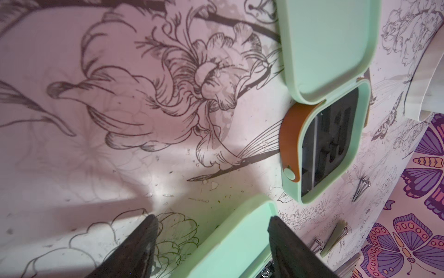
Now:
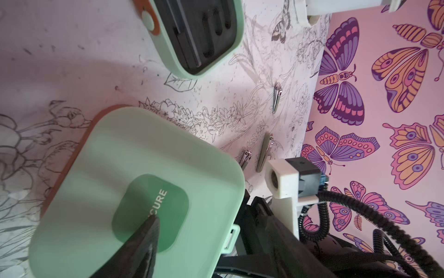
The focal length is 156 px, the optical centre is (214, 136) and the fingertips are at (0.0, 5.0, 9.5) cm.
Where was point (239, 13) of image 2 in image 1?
[355, 141]
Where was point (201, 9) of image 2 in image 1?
[321, 144]
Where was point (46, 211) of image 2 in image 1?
out of view
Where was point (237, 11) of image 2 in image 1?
[352, 140]
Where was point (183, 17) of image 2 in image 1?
[313, 159]
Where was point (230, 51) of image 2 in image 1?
[338, 173]
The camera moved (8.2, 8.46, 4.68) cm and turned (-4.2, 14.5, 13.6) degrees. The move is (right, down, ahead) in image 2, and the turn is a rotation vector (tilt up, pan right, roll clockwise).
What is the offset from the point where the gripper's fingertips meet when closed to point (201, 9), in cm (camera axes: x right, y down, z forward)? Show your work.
In image 1: (321, 144)
Lens distortion: small, but non-square pixels can throw off triangulation
Depth ≈ 13.8 cm
Right of the camera ≈ -1.2 cm
Down from the camera ≈ -10.5 cm
Offset = (right, down, depth) - fingertips = (-1.2, -10.5, 13.8) - (0.0, 5.0, 9.5) = (-1.2, -15.5, 4.3) cm
Would closing now pinch that exact spot? no
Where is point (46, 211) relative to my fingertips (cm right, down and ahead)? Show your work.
In image 1: out of view, so can't triangulate
Depth ≈ 9.7 cm
Right of the camera ≈ -10.6 cm
Down from the camera ≈ 4.4 cm
Offset = (right, down, depth) - fingertips = (-10.6, 4.4, 9.7) - (0.0, 5.0, 9.5) = (-10.6, -0.6, 0.2) cm
Would closing now pinch that exact spot? no
